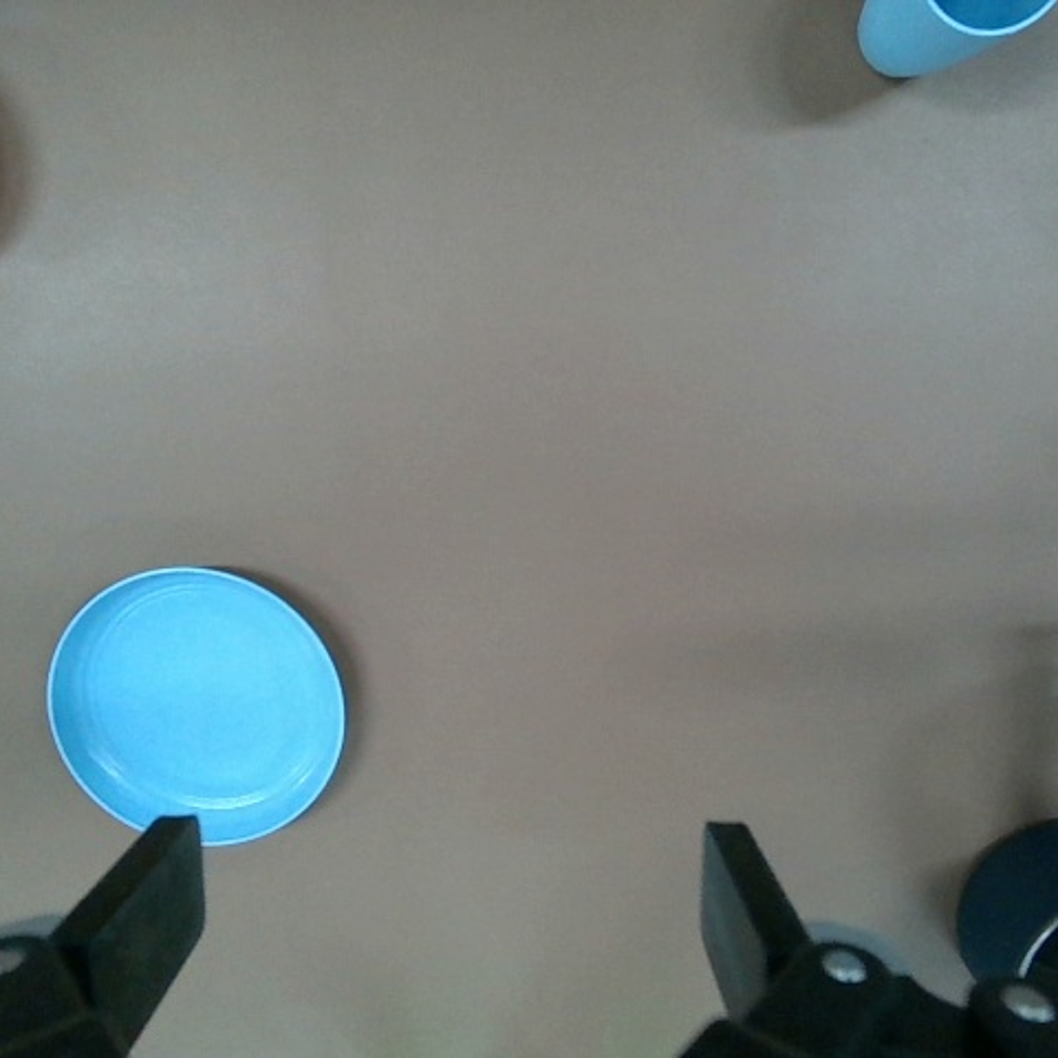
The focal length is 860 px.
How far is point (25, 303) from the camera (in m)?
0.54
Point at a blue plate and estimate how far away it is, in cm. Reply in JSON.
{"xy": [195, 704], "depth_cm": 58.7}
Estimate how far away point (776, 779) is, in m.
0.60
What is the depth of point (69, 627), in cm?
55.7
